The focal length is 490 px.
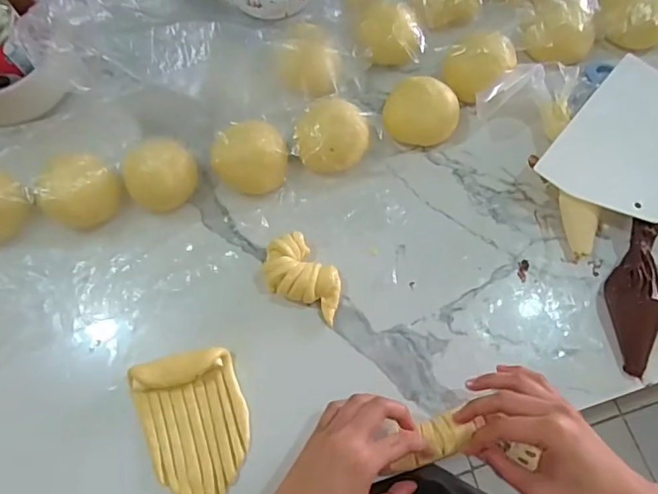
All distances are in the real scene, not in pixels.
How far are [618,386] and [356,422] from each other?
0.25m

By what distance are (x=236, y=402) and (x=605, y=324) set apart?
33.9 centimetres

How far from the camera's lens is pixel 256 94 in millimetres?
491

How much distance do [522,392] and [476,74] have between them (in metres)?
0.32

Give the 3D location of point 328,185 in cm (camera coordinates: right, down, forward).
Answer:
(-0.1, -6.1, 49.2)

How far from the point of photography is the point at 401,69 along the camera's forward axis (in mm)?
543

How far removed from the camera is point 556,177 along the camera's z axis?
1.537 feet

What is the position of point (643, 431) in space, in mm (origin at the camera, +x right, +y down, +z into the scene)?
(744, 436, 1152)

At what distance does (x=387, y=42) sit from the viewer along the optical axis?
516 millimetres

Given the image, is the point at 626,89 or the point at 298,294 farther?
the point at 626,89

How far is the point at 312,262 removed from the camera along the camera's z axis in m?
0.47

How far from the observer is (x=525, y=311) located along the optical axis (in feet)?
1.48

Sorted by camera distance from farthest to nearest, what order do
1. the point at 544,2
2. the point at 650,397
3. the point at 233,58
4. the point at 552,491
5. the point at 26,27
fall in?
the point at 650,397 → the point at 544,2 → the point at 233,58 → the point at 26,27 → the point at 552,491

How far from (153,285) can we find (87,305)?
0.06 m

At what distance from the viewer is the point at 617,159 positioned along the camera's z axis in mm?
468

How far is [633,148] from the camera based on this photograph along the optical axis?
0.47 metres

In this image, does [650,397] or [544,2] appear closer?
[544,2]

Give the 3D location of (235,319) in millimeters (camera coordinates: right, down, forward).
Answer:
(-86, 67, 456)

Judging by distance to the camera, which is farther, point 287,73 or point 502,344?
point 287,73

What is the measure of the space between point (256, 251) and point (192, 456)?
0.18 metres

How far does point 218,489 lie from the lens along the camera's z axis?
405 millimetres

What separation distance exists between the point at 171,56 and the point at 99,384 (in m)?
0.31

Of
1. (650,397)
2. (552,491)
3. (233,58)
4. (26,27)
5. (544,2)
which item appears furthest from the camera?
(650,397)
